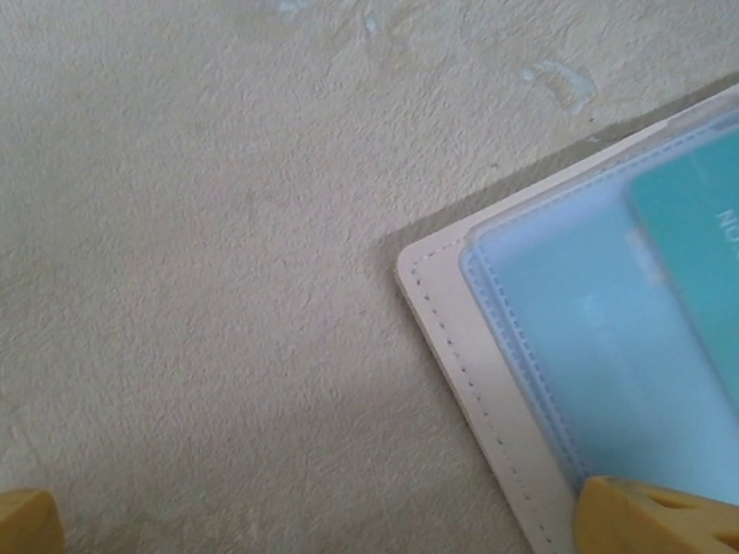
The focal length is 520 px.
the teal card at (683,199) position wrt fingertips = right by 70 mm / up by 49 mm / forward by 28 mm
